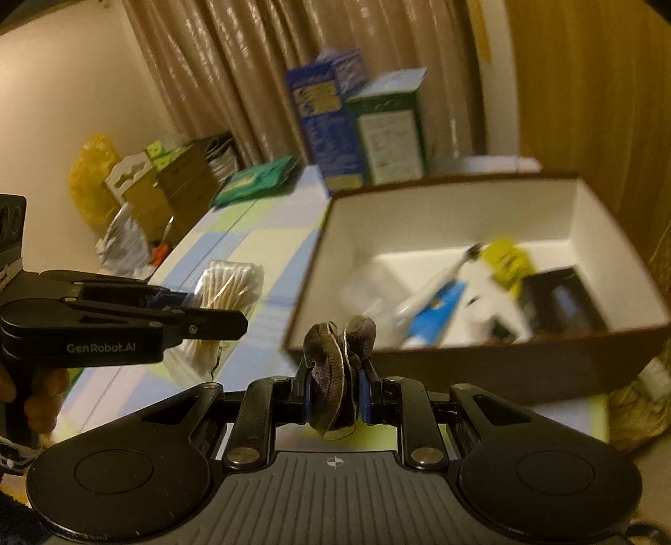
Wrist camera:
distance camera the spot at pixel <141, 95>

Approx. 145.8 centimetres

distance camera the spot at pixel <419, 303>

Approx. 33.9 centimetres

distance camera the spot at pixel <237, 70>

Approx. 129.5 centimetres

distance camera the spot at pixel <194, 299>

Approx. 19.5 centimetres

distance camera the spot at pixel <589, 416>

Approx. 21.0 centimetres

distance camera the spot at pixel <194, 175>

Approx. 132.6 centimetres

